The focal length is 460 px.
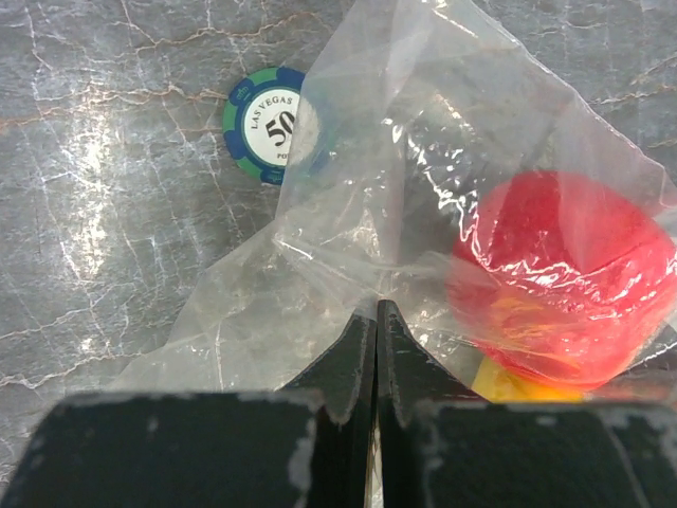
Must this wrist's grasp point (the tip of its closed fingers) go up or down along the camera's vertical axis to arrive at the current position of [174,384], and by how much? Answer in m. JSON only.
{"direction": "down", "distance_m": 0.029}

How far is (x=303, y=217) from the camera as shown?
0.521 feet

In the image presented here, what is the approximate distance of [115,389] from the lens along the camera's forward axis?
0.595 ft

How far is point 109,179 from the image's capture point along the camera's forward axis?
0.16m

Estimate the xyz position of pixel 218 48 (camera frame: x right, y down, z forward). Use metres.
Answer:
(-0.039, -0.067, 0.153)

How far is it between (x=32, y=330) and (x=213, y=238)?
66 millimetres

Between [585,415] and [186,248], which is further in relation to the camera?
[186,248]

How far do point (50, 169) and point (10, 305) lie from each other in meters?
0.05

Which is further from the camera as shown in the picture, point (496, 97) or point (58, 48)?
point (496, 97)

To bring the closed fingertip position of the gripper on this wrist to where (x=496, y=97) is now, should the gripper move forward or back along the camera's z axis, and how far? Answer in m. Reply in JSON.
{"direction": "forward", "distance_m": 0.024}

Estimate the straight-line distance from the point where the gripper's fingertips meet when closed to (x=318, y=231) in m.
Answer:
0.03

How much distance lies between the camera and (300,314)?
0.552ft

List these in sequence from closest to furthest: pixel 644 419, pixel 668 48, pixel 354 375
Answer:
1. pixel 644 419
2. pixel 354 375
3. pixel 668 48

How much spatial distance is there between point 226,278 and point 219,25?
85mm

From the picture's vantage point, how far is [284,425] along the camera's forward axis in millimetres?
33

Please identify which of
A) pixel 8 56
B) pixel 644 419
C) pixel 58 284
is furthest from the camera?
pixel 58 284

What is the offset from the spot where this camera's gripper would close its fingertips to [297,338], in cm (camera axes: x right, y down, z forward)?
(-2.7, 1.2, 2.1)

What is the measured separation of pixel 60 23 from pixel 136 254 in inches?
2.85

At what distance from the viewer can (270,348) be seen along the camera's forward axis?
171 millimetres

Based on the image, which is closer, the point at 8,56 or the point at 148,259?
the point at 8,56

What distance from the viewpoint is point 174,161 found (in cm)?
15.9

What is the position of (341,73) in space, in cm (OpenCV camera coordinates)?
(0.1, -6.2, 15.7)

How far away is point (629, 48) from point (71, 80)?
0.22 meters

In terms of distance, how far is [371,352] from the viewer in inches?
4.02

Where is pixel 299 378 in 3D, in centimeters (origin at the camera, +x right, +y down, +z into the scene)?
(-0.7, 2.4, 8.9)

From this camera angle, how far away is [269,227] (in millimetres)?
172

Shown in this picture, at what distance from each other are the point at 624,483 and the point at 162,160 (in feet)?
0.52
